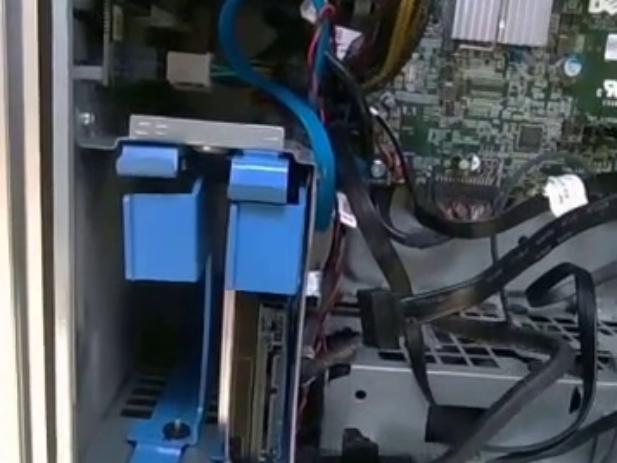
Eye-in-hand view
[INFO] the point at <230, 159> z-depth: 208 mm
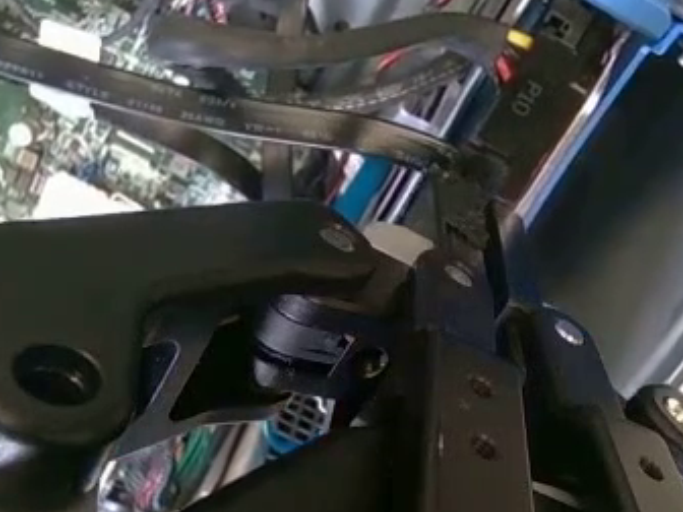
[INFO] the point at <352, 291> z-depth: 109 mm
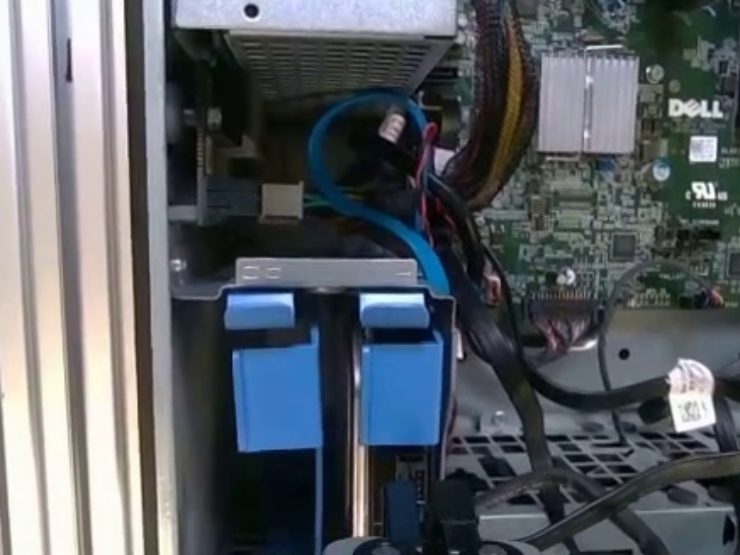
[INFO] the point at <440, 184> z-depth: 221 mm
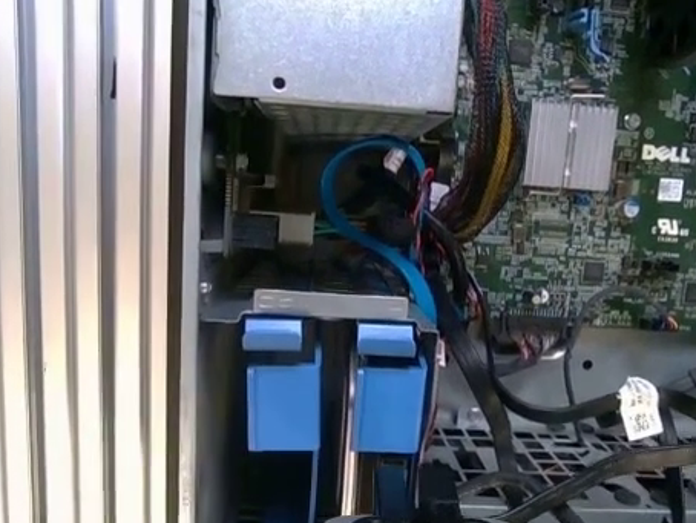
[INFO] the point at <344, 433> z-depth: 184 mm
